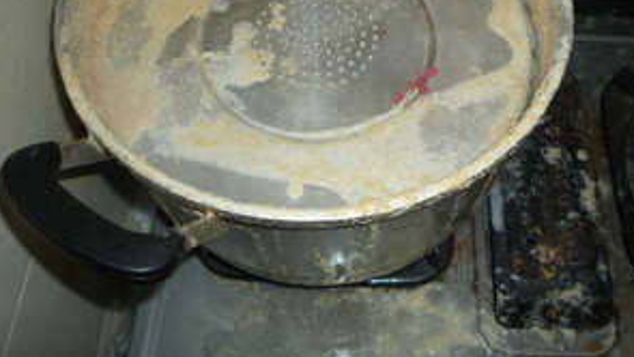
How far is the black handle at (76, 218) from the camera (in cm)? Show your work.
Edge pixels: (6, 158), (167, 276)
Actual size: about 12.2 cm
Apparent size = sqrt((167 - 6)^2 + (276 - 158)^2) = 200 px
Focal length: about 670 px
Distance from the camera = focal length * actual size / apparent size = 670 * 12.2 / 200 = 40.9 cm
